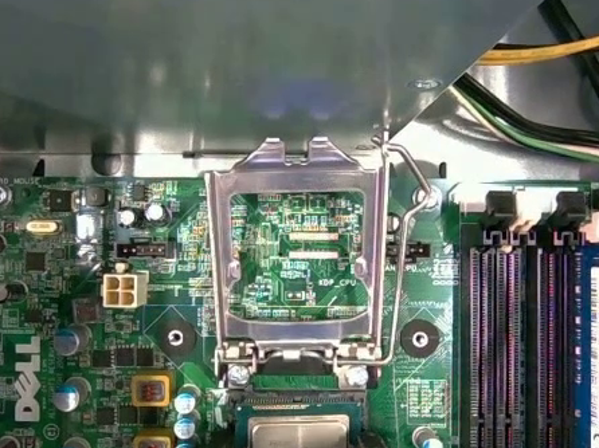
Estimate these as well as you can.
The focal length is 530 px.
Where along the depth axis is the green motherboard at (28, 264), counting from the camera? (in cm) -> 16.1
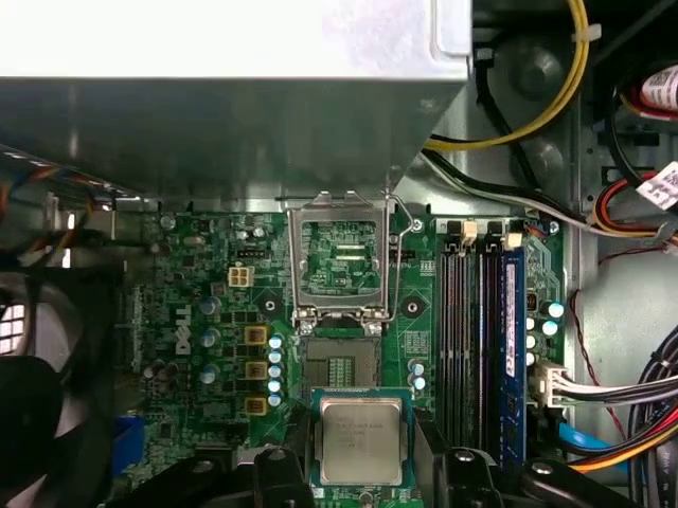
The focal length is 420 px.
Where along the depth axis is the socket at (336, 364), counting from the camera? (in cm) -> 22.0
